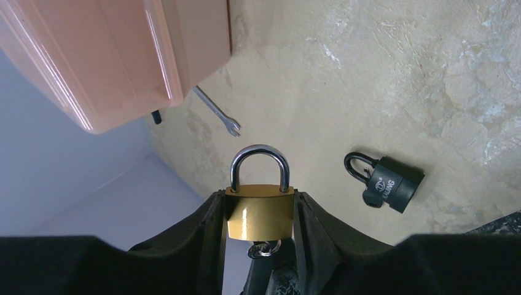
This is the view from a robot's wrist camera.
<question>What's the span of the brass padlock along its longest direction?</question>
<answer>5.3 centimeters.</answer>
<question>Can you tell how far the brass padlock is from the camera?</question>
<answer>Maybe 13.9 centimeters.</answer>
<question>Is the brass padlock small enough across to fit a 5 centimeters opening?</question>
<answer>Yes</answer>
